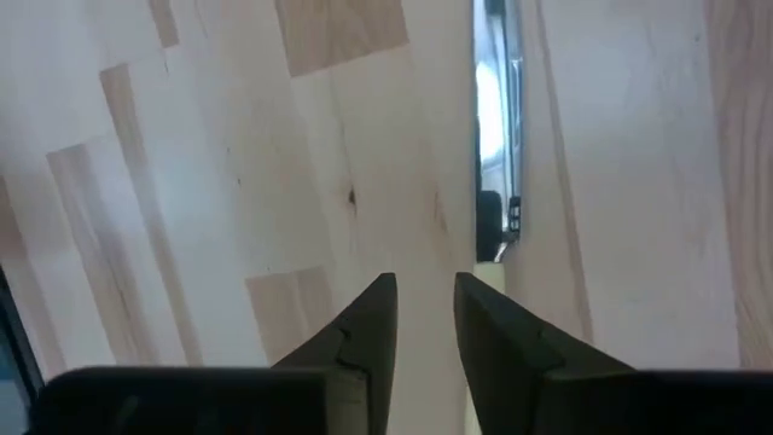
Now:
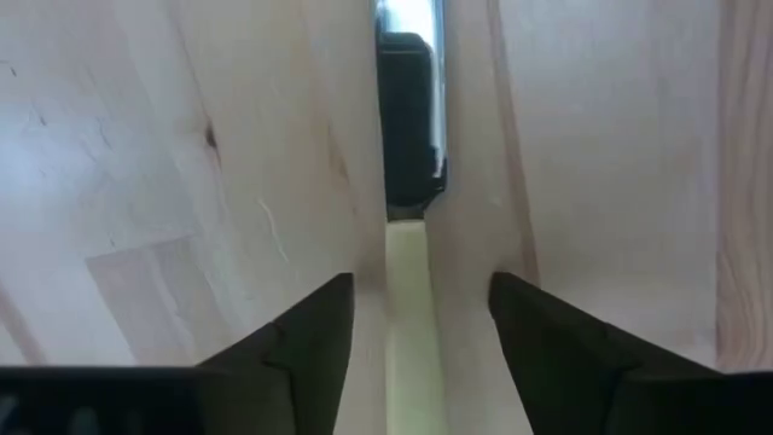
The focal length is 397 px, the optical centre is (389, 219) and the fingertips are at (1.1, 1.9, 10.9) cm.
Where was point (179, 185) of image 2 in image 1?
[324, 229]
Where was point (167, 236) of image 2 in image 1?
[309, 265]
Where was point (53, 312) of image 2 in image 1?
[217, 315]
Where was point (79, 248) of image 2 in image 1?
[241, 271]
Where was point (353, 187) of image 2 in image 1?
[450, 239]
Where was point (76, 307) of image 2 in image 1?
[233, 312]
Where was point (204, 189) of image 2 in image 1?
[341, 232]
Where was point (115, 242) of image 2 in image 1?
[270, 268]
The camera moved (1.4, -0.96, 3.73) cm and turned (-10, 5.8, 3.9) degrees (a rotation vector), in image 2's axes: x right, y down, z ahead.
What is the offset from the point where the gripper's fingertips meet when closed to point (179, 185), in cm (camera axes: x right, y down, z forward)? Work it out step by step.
In image 1: (324, 229)
Lens distortion: small
Corrected for the turn = (324, 229) rotated by (10, -5.8, -3.9) degrees = (279, 165)
Disparity in x = 279 - 179 = 100 px
Pixels from centre = 279 - 389 = -110 px
Depth = (focal length * move right - pixels from centre * move ahead) / disparity = (397 * 1.4 - (-110) * 3.73) / 100 = (555.8 - (-410.3)) / 100 = 966.1 / 100 = 9.7 cm
Right of the camera = (x - centre x) * depth / focal length = (179 - 389) * 9.7 / 397 = -5.1 cm
Down from the camera = (y - centre y) * depth / focal length = (185 - 219) * 9.7 / 397 = -0.8 cm
Offset = (right, down, depth) - fingertips = (-5.1, -0.8, 9.7) - (1.1, 1.9, 10.9) = (-6.2, -2.7, -1.2) cm
Would the fingertips close on that exact spot? no
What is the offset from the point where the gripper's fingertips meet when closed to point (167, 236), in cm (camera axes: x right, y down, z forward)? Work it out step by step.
In image 1: (309, 265)
Lens distortion: small
Corrected for the turn = (309, 265) rotated by (10, -5.8, -3.9) degrees = (268, 203)
Disparity in x = 268 - 167 = 101 px
Pixels from centre = 268 - 389 = -121 px
Depth = (focal length * move right - pixels from centre * move ahead) / disparity = (397 * 1.4 - (-121) * 3.73) / 101 = (555.8 - (-451.33)) / 101 = 1007.13 / 101 = 10.0 cm
Right of the camera = (x - centre x) * depth / focal length = (167 - 389) * 10.0 / 397 = -5.6 cm
Down from the camera = (y - centre y) * depth / focal length = (236 - 219) * 10.0 / 397 = 0.4 cm
Offset = (right, down, depth) - fingertips = (-5.6, 0.4, 10.0) - (1.1, 1.9, 10.9) = (-6.7, -1.5, -0.9) cm
Would the fingertips close on that exact spot? no
